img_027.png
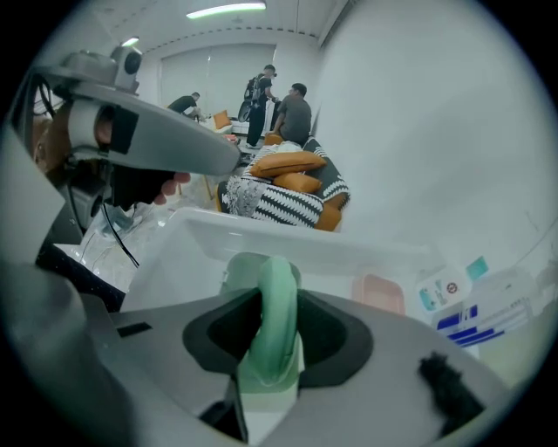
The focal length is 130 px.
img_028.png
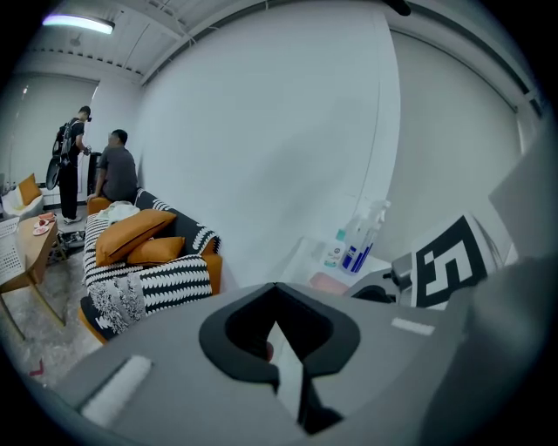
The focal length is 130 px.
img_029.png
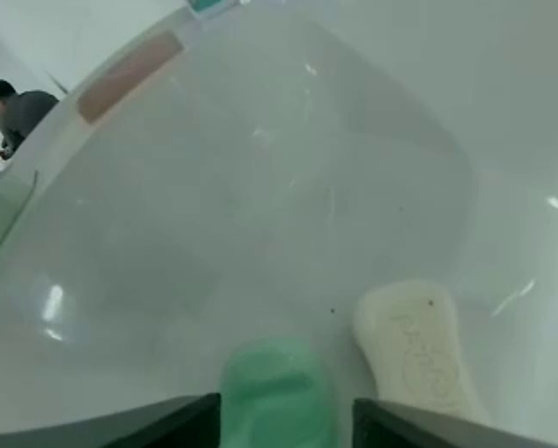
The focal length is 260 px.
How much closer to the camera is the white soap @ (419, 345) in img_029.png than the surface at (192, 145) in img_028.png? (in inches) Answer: 24.4 in.
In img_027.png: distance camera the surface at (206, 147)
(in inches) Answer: 2.5 in.
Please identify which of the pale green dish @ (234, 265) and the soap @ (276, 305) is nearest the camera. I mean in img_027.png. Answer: The soap.
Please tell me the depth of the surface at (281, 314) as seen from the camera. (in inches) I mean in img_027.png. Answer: 3.6 in.
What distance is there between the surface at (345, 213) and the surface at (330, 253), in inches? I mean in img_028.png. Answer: 6.9 in.
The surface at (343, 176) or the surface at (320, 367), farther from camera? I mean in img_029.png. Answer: The surface at (343, 176).
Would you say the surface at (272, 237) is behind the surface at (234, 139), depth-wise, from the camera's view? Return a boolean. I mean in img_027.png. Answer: False
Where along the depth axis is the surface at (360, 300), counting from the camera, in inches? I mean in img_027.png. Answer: 5.1 in.
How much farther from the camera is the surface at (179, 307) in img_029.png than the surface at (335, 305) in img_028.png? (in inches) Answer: 3.5 in.
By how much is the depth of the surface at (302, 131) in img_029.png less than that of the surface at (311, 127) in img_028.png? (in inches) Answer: 10.1 in.
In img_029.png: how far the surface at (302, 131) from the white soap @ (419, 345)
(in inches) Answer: 6.3 in.
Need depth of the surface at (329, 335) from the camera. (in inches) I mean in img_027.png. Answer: 2.4 in.
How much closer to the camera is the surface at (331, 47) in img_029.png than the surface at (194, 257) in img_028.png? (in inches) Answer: 15.1 in.
